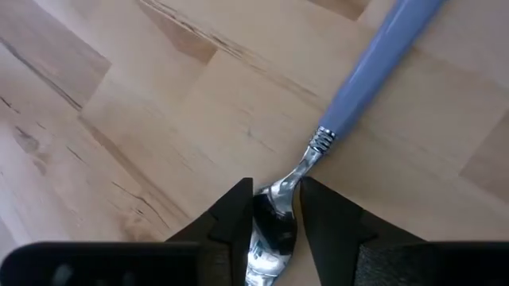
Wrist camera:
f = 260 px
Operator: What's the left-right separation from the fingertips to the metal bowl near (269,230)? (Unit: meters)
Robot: left 0.005
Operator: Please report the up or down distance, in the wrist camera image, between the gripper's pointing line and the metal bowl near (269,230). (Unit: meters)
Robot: down 0.010
